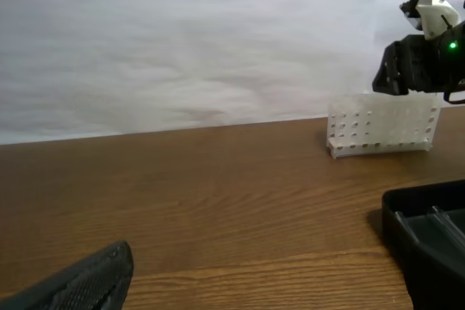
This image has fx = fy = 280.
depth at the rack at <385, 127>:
0.472 meters.
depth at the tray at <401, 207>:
0.347 meters.
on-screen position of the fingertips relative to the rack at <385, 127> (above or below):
Below.
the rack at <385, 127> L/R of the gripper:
Right.
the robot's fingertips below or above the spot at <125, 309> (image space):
Above.
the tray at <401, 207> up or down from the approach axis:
Down.
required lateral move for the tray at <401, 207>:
Right.
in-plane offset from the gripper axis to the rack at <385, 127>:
Right 0.177 meters, then down 0.093 meters.
